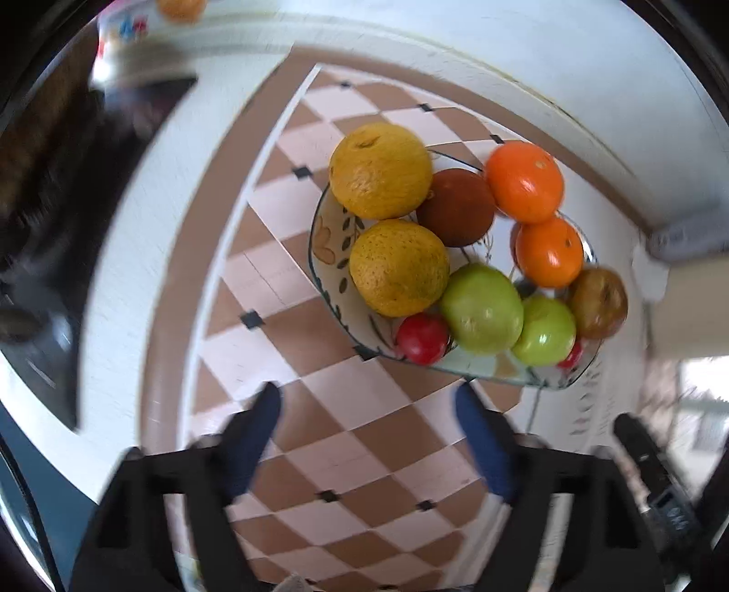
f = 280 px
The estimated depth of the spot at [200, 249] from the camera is 7 inches.
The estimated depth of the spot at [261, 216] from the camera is 8 inches.
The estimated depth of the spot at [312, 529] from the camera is 7 inches.
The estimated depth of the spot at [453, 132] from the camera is 9 inches.
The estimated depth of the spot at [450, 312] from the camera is 6 inches.
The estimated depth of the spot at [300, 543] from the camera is 7 inches.
